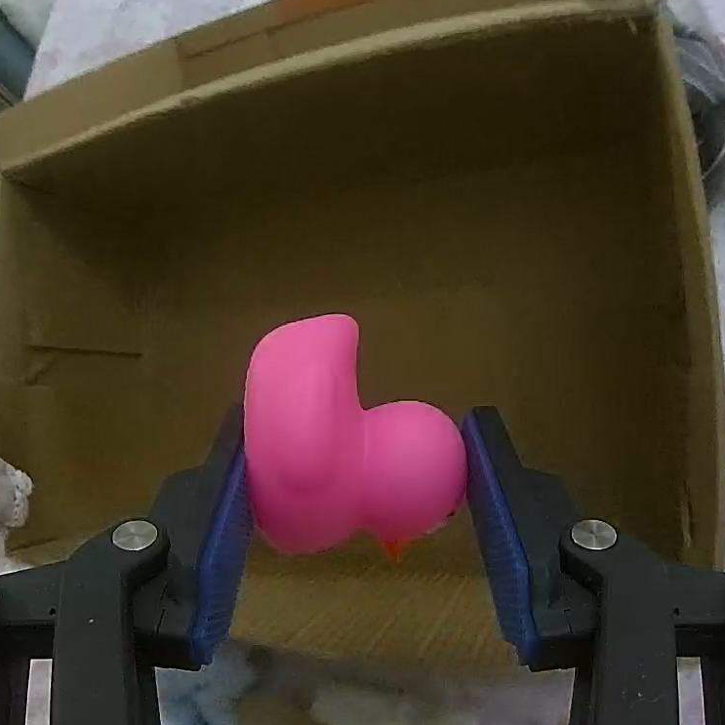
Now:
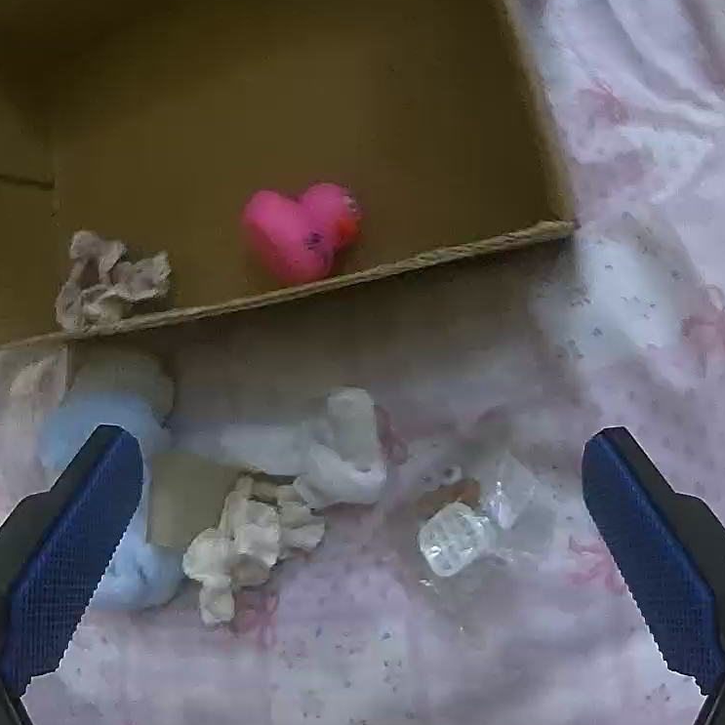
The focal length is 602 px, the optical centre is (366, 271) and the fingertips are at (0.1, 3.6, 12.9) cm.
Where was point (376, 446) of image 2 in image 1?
out of view
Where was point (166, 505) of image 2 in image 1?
out of view
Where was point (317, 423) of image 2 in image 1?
[408, 697]
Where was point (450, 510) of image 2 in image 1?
out of view
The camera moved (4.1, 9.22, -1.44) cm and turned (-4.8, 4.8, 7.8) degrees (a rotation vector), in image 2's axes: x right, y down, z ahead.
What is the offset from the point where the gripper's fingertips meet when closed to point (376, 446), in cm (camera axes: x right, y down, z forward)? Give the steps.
Same point in image 1: out of view, so can't triangulate
Depth ≈ 19.5 cm
Right of the camera = (x - centre x) × depth / focal length = (376 - 366) × 19.5 / 602 = 0.3 cm
Down from the camera = (y - centre y) × depth / focal length = (446 - 271) × 19.5 / 602 = 5.7 cm
From the fingertips = (right, down, depth) - fingertips = (0.3, 5.7, 19.5) - (0.1, 3.6, 12.9) = (0.2, 2.1, 6.6) cm
Between the fingers? no
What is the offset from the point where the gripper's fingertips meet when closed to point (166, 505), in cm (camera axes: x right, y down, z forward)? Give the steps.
Same point in image 1: out of view, so can't triangulate
Depth ≈ 21.2 cm
Right of the camera ≈ -7.8 cm
Down from the camera ≈ 9.1 cm
From the fingertips = (right, down, depth) - fingertips = (-7.8, 9.1, 21.2) - (0.1, 3.6, 12.9) = (-7.9, 5.5, 8.3) cm
Between the fingers? no
